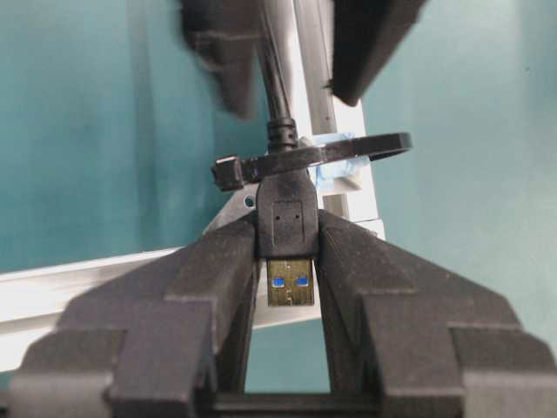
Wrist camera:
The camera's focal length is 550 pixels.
From the pale blue tag located at (336, 170) to the spot at pixel (388, 111) it is 56 millimeters.
From where the picture was taken, the pale blue tag located at (336, 170) is about 178 millimeters away.
The spot at pixel (433, 275) and the spot at pixel (388, 111) differ in depth, and the closer of them is the spot at pixel (433, 275).
Of the spot at pixel (88, 321) and the spot at pixel (471, 85), the one sitting further away is the spot at pixel (471, 85).
